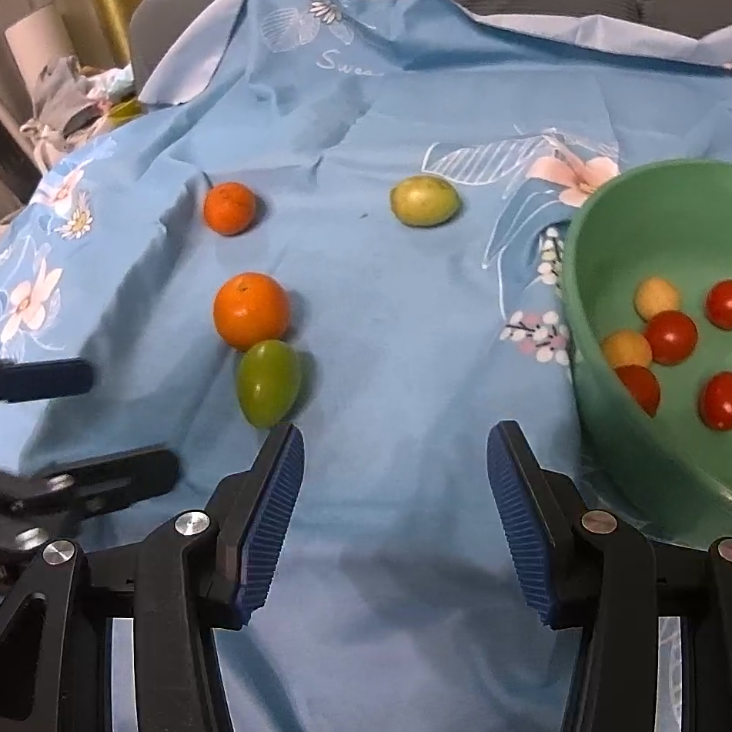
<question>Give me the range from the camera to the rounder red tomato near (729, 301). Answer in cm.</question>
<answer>Around 21.8 centimetres.</answer>
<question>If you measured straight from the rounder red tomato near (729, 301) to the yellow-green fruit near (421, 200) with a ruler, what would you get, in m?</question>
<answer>Around 0.204 metres.</answer>
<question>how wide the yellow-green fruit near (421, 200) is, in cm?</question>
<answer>Around 4.7 centimetres.</answer>
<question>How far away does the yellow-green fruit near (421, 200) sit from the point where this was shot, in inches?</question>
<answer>Around 12.2 inches.</answer>
